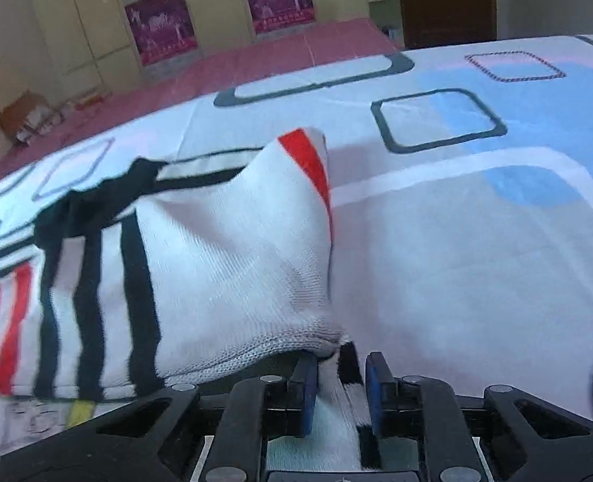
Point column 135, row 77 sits 2.31 meters from the camera.
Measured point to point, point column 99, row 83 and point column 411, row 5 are 2.28 meters apart.
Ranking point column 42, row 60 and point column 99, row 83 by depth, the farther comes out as point column 99, row 83.
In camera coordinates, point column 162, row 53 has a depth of 2.24 meters.
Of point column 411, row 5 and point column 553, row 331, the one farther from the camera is point column 411, row 5.
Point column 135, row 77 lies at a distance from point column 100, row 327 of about 2.56 meters.
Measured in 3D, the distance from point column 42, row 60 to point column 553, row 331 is 2.81 meters.
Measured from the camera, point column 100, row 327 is 0.22 meters away.
